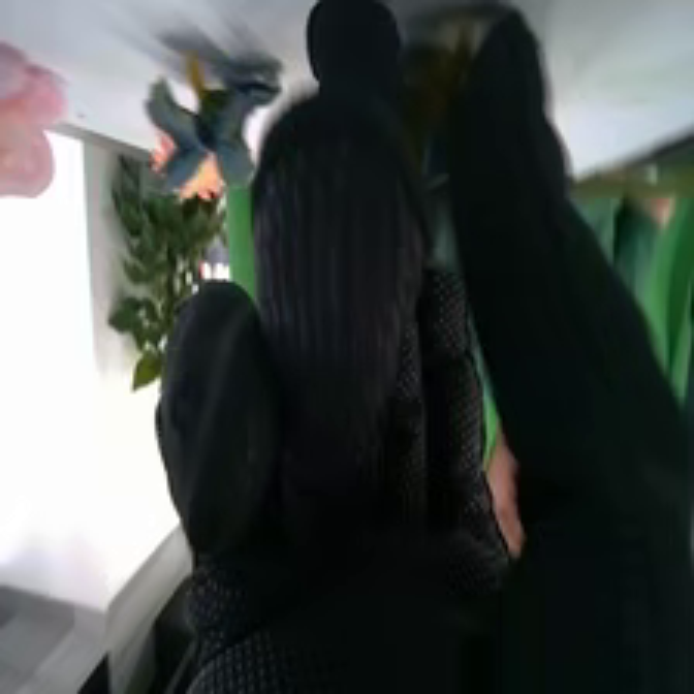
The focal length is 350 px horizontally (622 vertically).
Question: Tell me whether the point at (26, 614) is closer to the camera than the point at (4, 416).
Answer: No.

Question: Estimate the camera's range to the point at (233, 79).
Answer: 0.12 m.

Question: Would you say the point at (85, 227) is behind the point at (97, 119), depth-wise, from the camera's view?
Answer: Yes.

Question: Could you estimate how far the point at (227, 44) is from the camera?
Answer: 0.10 m.

